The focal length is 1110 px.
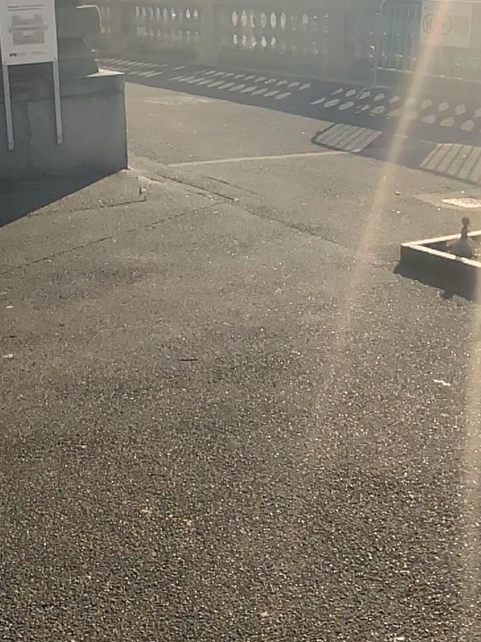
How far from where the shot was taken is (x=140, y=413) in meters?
3.87

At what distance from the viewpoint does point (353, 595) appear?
2800 millimetres

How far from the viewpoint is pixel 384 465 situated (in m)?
3.49

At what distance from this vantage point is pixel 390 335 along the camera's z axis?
4.60 m

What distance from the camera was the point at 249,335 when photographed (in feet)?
15.1

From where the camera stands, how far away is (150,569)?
2.91 meters

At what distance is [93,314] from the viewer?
481 cm

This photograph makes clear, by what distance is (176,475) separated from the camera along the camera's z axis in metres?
3.43

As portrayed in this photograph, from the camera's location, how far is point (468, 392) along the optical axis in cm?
332
